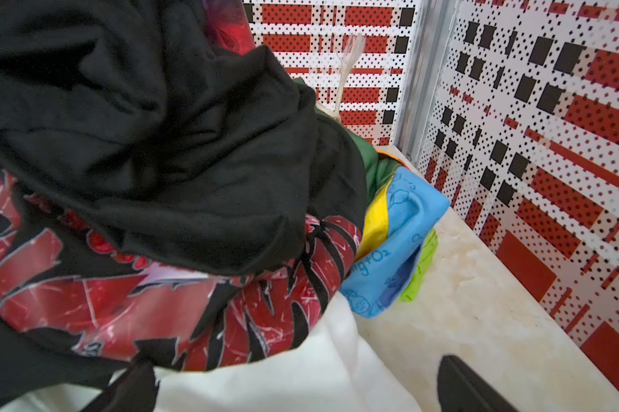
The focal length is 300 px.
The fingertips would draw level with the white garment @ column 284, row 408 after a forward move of 0.033 m.
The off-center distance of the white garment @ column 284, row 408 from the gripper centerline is 0.007 m left.
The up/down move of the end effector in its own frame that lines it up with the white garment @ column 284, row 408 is 0.070 m down.
